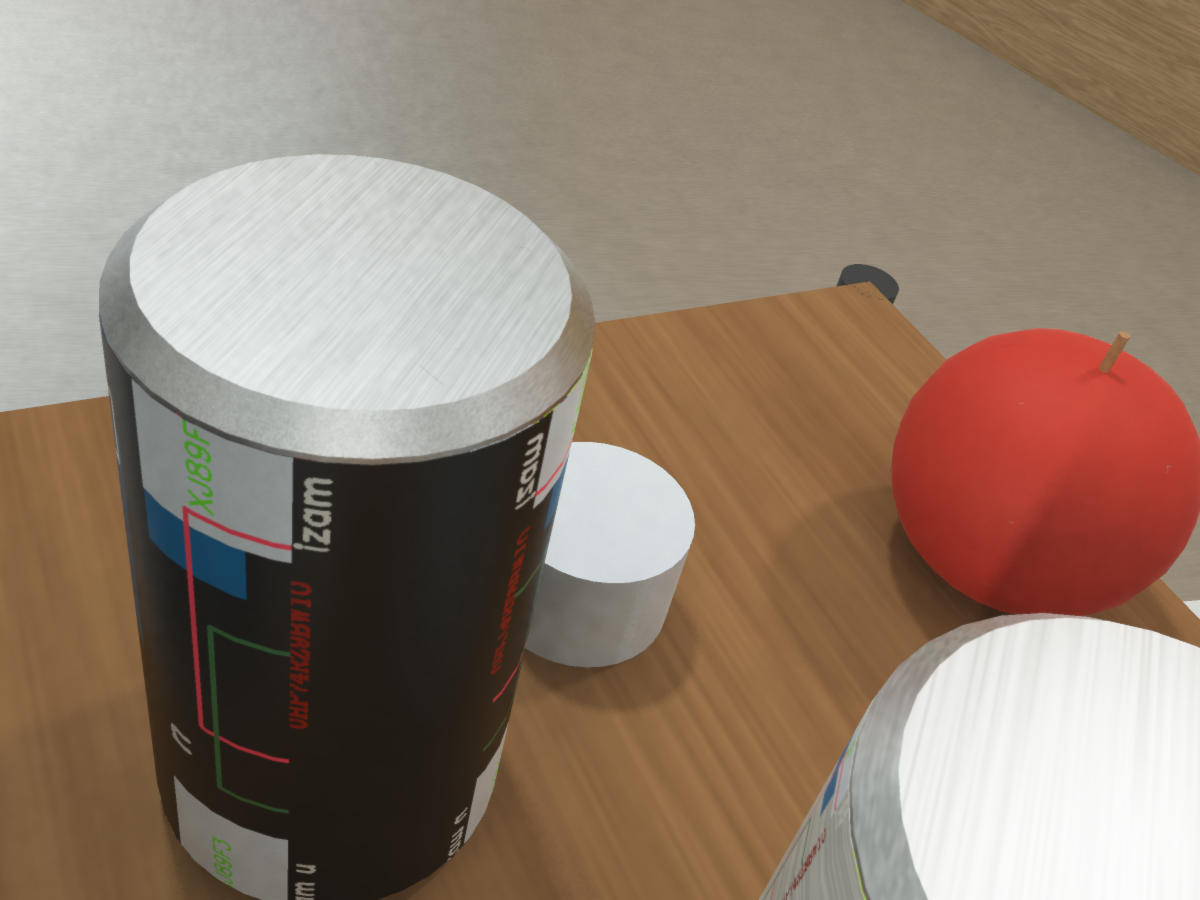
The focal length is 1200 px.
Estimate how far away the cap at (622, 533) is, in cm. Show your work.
Actual size: about 5.0 cm
Endpoints: (592, 666), (640, 455)
Size in the image = sqrt((640 - 592)^2 + (666 - 455)^2) = 216 px
Distance = focal length * actual size / size in the image = 1200 * 5.0 / 216 = 27.8 cm
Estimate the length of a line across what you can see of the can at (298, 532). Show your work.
Actual size: about 6.2 cm
Endpoints: (129, 553), (558, 500)
Size in the image = sqrt((558 - 129)^2 + (553 - 500)^2) = 432 px
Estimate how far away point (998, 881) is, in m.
0.124
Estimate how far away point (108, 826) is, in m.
0.225
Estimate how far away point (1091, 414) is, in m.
0.267
